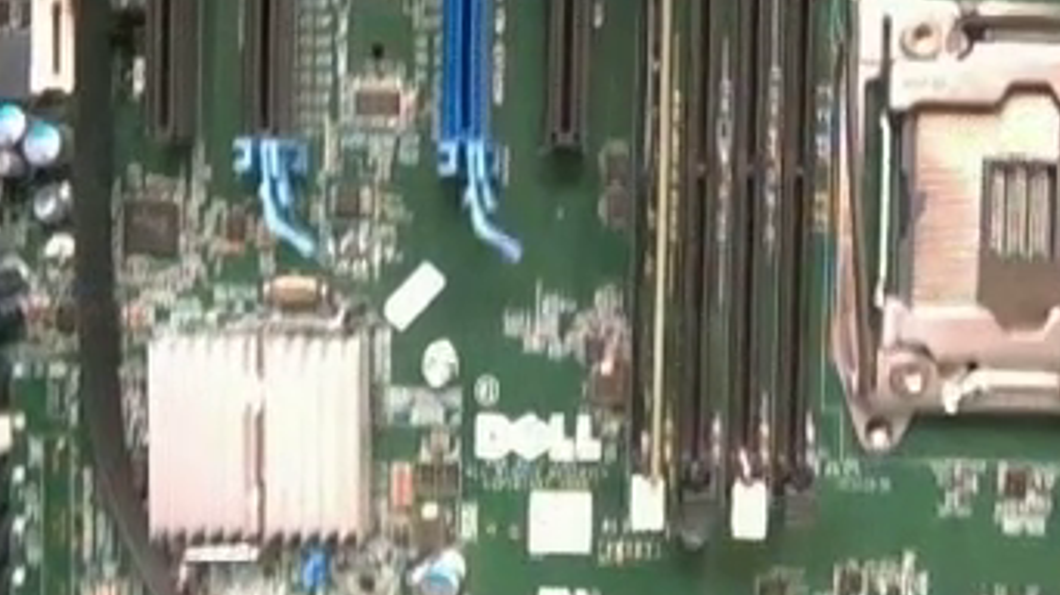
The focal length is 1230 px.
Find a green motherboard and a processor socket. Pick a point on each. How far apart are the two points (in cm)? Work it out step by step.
Green motherboard: at (1015, 587), depth ≈ 26.1 cm
Processor socket: at (1021, 137), depth ≈ 25.4 cm
Difference in the image plane ≈ 9.6 cm
Depth difference = 26.1 - 25.4 = 0.7 cm
Distance = sqrt(difference in the image plane^2 + depth difference^2) = sqrt(9.6^2 + 0.7^2) = 9.6 cm
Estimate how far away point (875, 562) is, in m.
0.261
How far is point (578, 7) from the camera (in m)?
0.252
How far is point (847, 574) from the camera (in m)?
0.261
